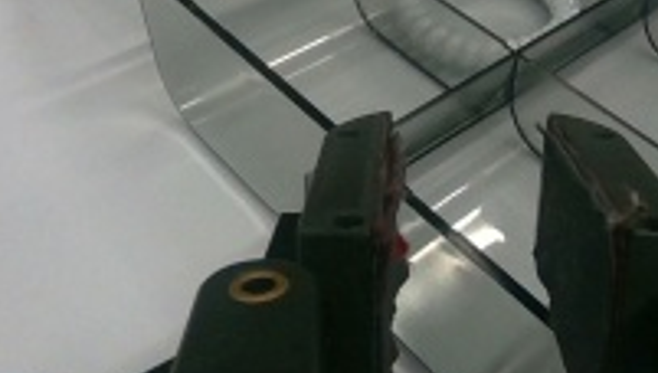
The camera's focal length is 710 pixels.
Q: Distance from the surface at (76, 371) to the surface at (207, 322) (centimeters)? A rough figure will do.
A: Approximately 9 centimeters.
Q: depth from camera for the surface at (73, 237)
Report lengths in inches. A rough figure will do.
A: Roughly 6 inches.
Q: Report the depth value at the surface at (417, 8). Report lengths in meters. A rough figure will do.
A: Depth: 0.18 meters.
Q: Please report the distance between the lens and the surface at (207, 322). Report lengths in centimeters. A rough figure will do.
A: Roughly 7 centimeters from the viewpoint.
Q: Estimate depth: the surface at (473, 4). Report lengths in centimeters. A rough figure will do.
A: 21 centimeters, roughly.
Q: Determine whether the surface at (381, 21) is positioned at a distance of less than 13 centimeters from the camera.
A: no
